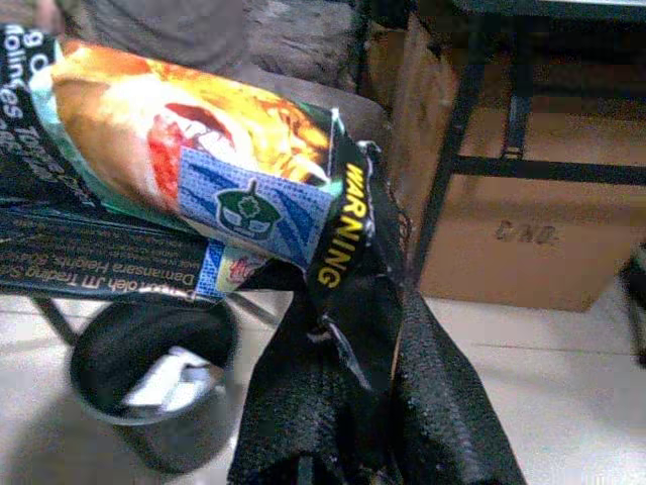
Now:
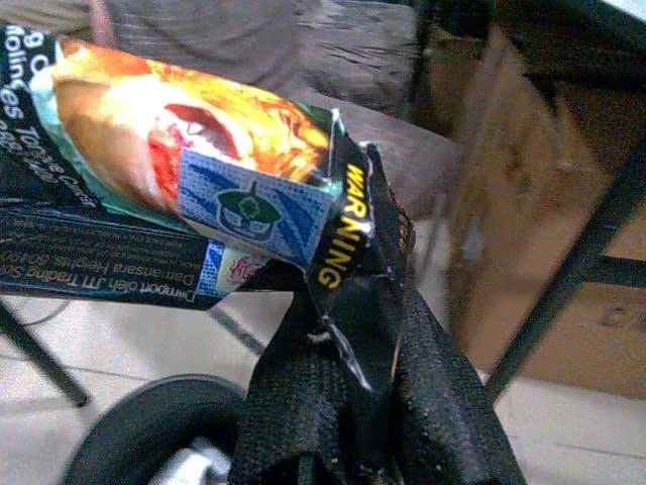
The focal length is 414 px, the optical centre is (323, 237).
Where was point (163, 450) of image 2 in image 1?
[146, 356]
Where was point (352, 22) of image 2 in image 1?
[296, 17]
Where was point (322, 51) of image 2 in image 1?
[268, 38]
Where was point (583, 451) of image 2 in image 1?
[495, 348]
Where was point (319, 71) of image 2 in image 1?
[265, 53]
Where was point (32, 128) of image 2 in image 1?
on the gripper
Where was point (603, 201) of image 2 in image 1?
[451, 110]
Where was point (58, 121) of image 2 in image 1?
on the gripper
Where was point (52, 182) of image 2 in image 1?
on the gripper
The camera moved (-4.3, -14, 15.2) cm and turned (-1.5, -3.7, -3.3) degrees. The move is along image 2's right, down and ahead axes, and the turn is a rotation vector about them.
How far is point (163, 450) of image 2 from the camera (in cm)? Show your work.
Same point in image 1: (146, 356)
Lens distortion: small
Corrected for the turn = (146, 356) rotated by (1.5, 3.7, 3.3) degrees = (172, 332)
Shift in y = 332 - 450 = -118 px
Pixels from centre = 332 - 237 = 95 px
Depth = (focal length · move down - pixels from centre · move ahead) / shift = (414 · (-14) - 95 · 15.2) / (-118) = (-5796 - 1444) / (-118) = -7240 / (-118) = 61.4 cm
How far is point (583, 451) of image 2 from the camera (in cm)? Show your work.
Same point in image 1: (495, 348)
Lens distortion: small
Corrected for the turn = (495, 348) rotated by (1.5, 3.7, 3.3) degrees = (519, 350)
Shift in y = 350 - 451 = -101 px
Pixels from centre = 350 - 237 = 113 px
Depth = (focal length · move down - pixels from centre · move ahead) / shift = (414 · (-14) - 113 · 15.2) / (-101) = (-5796 - 1717.6) / (-101) = -7513.6 / (-101) = 74.4 cm
